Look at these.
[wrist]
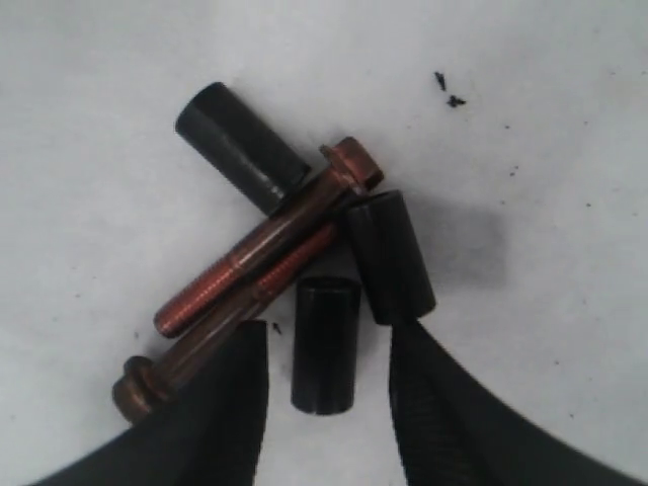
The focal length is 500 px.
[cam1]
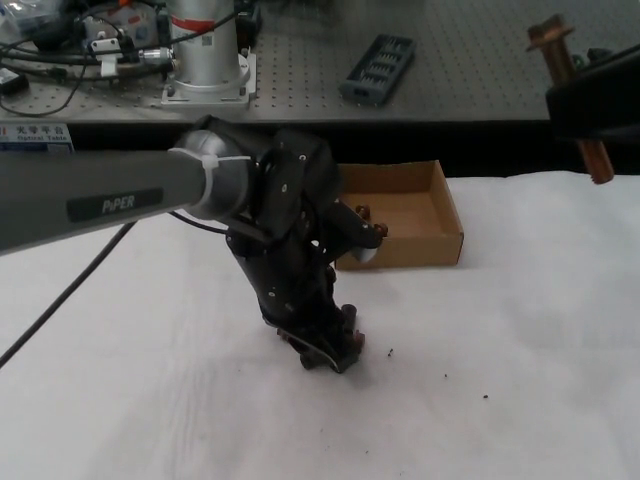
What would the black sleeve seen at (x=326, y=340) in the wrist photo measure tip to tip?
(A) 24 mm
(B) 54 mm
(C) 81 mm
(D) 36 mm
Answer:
(D) 36 mm
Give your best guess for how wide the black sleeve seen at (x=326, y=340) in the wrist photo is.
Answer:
17 mm
